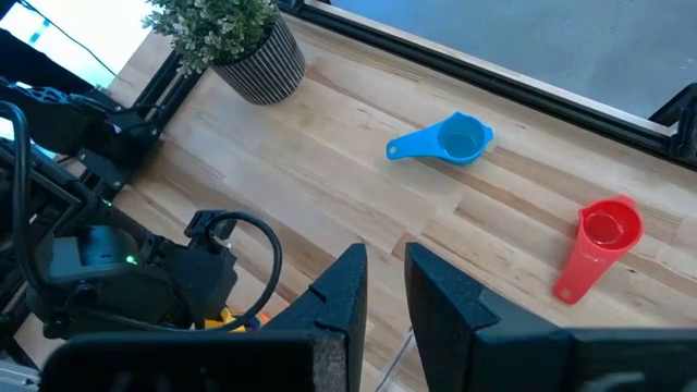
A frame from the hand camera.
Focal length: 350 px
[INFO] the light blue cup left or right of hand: right
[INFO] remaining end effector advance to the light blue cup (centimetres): 38.3
